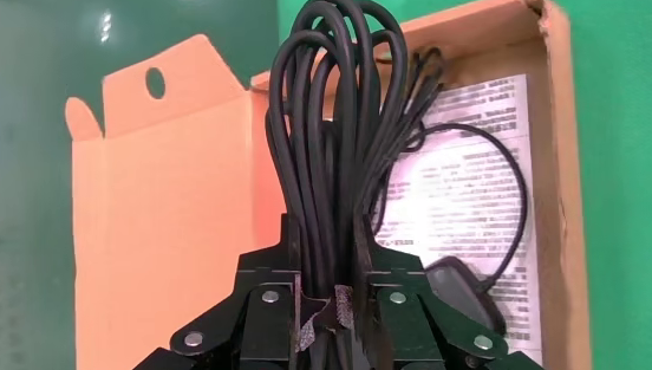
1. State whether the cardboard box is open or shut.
The cardboard box is open.
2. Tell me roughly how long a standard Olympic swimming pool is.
50 metres
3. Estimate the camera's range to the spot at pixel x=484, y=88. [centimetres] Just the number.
27.7
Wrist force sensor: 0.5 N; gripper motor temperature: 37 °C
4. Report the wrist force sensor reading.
0.5 N
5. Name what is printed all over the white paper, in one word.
Text
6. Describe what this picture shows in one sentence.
A black gripper holds a looped bundle of black cable above an open cardboard box containing a printed sheet and a dark object on a thin cord, on a green surface.
